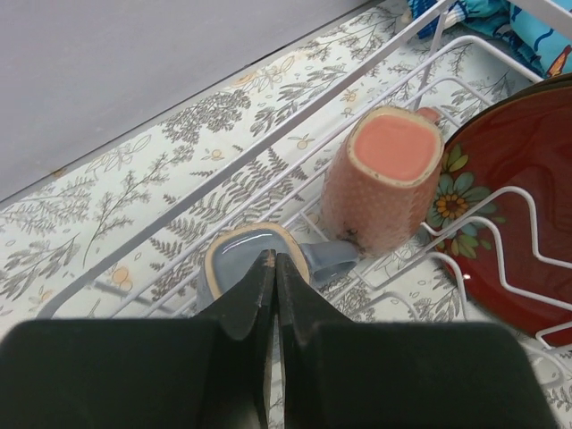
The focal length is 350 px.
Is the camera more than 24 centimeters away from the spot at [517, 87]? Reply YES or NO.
YES
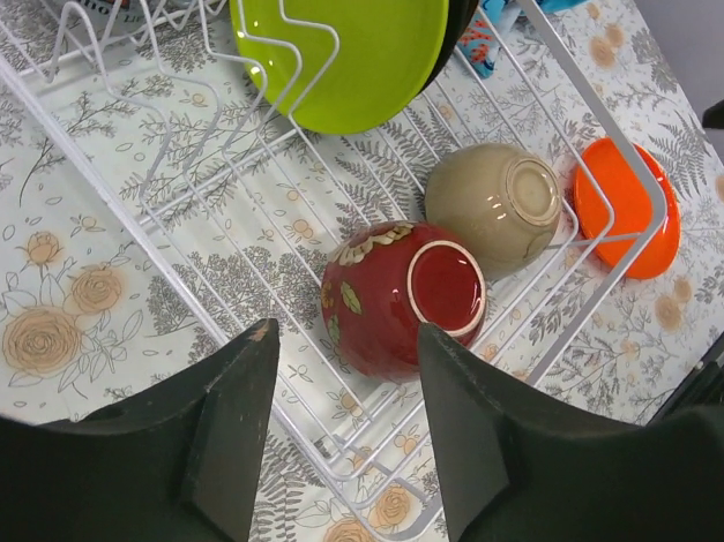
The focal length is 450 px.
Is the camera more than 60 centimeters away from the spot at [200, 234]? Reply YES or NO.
NO
